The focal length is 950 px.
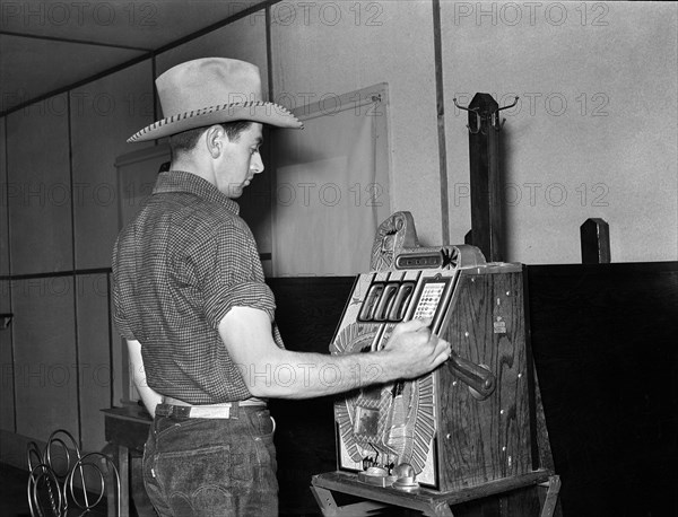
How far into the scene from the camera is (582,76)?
350 cm

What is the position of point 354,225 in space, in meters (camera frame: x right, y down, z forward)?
(0.07, -0.15, 4.36)

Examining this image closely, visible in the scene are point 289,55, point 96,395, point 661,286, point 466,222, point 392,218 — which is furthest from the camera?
point 96,395

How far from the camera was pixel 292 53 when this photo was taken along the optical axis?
4.68 meters

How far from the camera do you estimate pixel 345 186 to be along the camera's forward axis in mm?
4391

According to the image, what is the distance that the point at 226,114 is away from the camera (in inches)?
87.2

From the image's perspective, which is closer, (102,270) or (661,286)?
(661,286)

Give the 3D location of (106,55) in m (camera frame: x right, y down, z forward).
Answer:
(-1.43, -1.25, 5.86)

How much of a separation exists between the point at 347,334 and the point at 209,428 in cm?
53

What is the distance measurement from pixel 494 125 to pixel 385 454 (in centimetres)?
92

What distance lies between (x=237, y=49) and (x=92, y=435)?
2.90 meters

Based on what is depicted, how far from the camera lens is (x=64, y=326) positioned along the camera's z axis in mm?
6879

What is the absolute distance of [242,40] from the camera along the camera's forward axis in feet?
16.4

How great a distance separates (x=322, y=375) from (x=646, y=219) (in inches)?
69.0

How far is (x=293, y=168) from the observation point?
187 inches

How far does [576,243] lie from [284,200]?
1745 mm

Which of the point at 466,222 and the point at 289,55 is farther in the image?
the point at 289,55

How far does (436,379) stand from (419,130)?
193 cm

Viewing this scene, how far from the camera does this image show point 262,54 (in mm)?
4859

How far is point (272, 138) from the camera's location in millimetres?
4871

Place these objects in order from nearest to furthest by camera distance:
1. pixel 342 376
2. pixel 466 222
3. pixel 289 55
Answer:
pixel 342 376 < pixel 466 222 < pixel 289 55

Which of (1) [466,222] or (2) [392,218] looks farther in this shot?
(1) [466,222]

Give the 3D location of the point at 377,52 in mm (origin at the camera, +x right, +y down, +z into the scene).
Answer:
(172, -908, 4188)
